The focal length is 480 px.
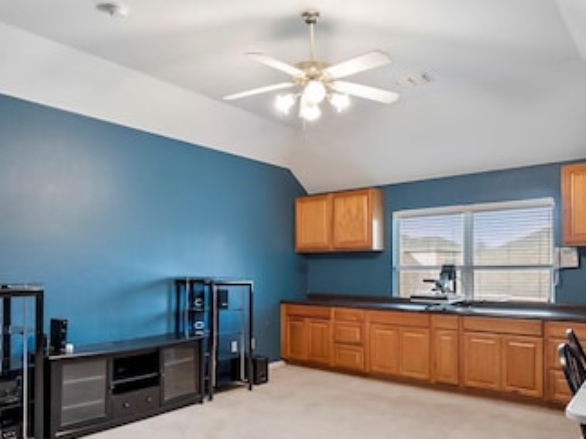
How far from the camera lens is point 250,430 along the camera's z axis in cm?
366

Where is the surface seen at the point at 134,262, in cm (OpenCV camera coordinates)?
(-160, 46, 472)

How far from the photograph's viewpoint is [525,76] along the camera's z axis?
4.21 meters

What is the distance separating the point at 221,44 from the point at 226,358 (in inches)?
131

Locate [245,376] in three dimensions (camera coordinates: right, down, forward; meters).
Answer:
(-0.56, 1.82, 5.25)

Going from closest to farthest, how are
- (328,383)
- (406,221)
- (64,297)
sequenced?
(64,297), (328,383), (406,221)

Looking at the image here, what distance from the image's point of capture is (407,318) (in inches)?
208

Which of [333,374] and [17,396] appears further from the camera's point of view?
[333,374]

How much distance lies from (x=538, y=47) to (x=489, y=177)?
6.66 feet

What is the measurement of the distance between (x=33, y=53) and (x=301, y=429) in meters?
3.61

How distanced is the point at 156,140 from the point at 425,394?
3864 millimetres

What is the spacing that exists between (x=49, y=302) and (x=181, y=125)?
223 cm

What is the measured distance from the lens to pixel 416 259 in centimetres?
607

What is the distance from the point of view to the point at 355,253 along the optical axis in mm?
6525

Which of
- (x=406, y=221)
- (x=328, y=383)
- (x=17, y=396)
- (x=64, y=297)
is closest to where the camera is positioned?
(x=17, y=396)

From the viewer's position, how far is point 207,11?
3334 mm

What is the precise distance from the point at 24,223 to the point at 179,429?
7.05ft

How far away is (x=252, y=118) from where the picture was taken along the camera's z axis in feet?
18.4

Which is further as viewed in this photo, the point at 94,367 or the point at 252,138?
the point at 252,138

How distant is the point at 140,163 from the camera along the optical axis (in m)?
4.89

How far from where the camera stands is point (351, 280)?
6544 millimetres

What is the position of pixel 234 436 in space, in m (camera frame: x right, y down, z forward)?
(-0.47, 1.71, 3.53)

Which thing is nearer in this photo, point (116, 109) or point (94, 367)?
point (94, 367)
